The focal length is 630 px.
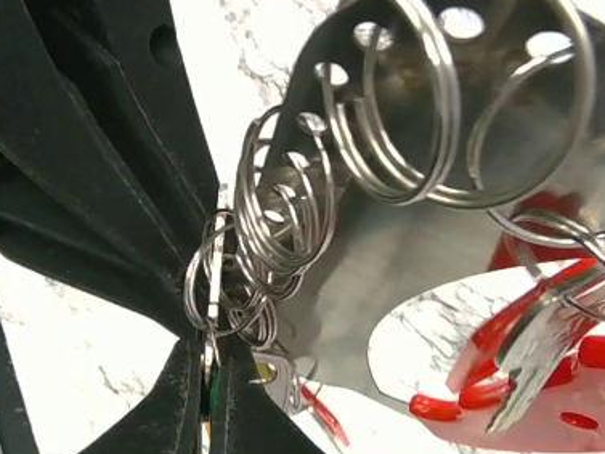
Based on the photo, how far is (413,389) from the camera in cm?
40.2

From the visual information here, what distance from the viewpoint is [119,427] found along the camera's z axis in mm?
90

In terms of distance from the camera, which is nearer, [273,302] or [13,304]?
[273,302]

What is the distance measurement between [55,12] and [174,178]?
0.042m

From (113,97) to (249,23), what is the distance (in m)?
0.540

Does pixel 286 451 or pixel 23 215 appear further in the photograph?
pixel 23 215

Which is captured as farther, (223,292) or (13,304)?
(13,304)

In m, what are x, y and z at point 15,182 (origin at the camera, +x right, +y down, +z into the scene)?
(-0.071, -0.011, 0.150)

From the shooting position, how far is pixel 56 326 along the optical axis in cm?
49.2

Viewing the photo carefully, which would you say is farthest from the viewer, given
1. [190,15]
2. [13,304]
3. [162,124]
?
[190,15]

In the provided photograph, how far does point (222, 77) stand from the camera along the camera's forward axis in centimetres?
60.8

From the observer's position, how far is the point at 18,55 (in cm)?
10.9

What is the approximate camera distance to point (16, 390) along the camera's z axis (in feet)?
1.536

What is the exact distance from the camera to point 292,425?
3.63 inches

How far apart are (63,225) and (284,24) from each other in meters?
0.519

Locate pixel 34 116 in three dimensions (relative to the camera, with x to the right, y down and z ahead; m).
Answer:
(-0.051, -0.021, 0.116)

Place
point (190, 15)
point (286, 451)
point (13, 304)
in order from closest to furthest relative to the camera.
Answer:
point (286, 451), point (13, 304), point (190, 15)

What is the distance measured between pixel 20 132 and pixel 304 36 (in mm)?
523

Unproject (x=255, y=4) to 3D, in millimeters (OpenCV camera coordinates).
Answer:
(-49, -227, 658)

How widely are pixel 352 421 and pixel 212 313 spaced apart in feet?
0.931

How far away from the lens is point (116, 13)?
0.122 meters

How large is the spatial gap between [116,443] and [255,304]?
0.065 meters

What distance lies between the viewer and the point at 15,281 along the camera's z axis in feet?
1.739
